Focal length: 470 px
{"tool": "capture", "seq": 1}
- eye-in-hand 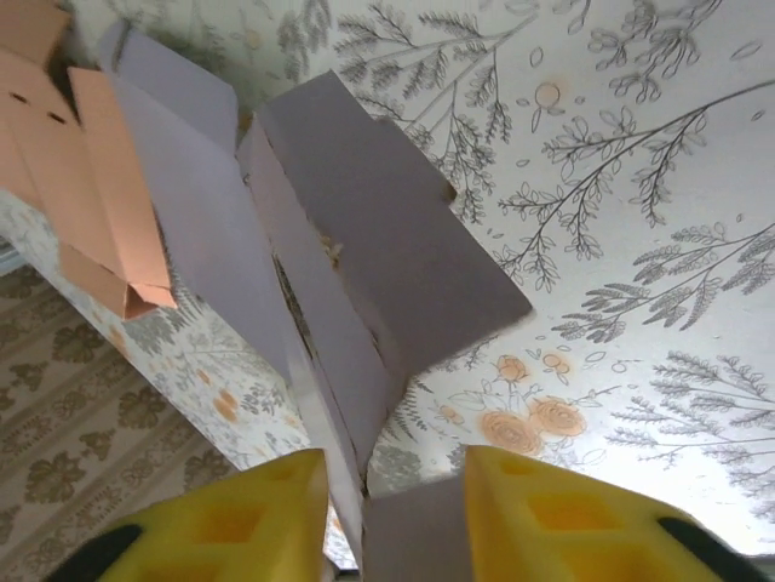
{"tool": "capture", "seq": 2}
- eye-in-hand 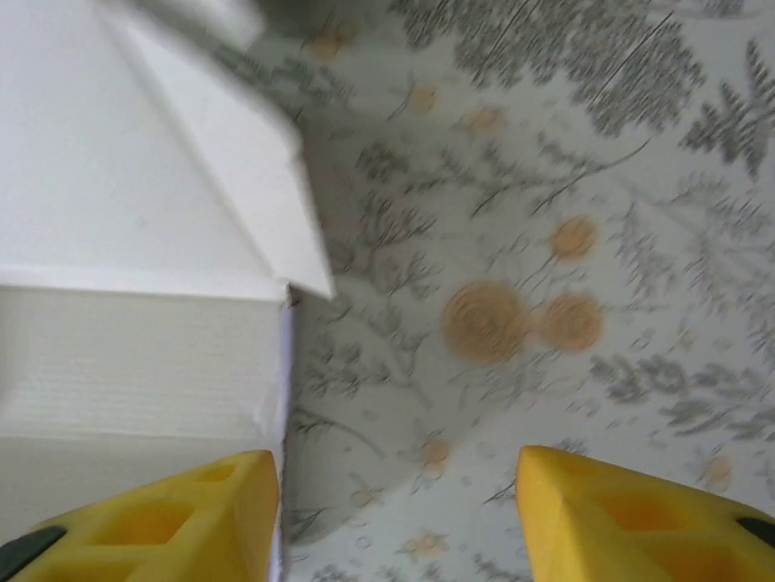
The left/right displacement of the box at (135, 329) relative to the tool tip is 0.118 meters left.
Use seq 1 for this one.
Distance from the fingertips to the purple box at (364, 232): 0.052 meters.
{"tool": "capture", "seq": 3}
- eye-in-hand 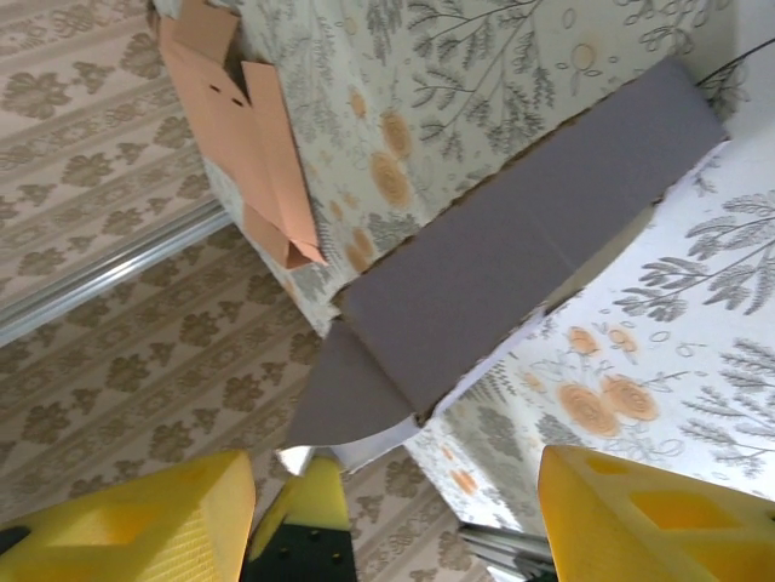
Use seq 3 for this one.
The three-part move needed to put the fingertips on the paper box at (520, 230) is 0.029 meters right, 0.038 meters up and 0.034 meters forward.
